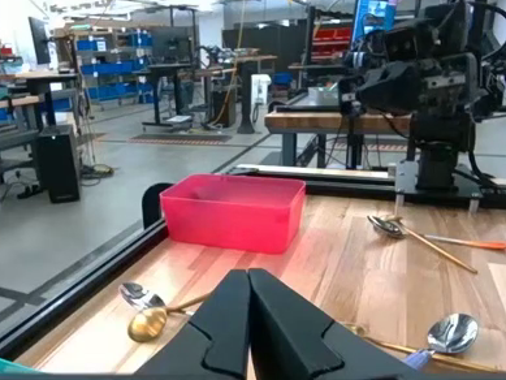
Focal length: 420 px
The sideways and vertical offset from the gripper's axis to the gold spoon at (150,320) is 7 centimetres to the left and 18 centimetres down.
The forward offset of the gold spoon at (150,320) from the gripper's fingertips along the tool axis is 25 centimetres.
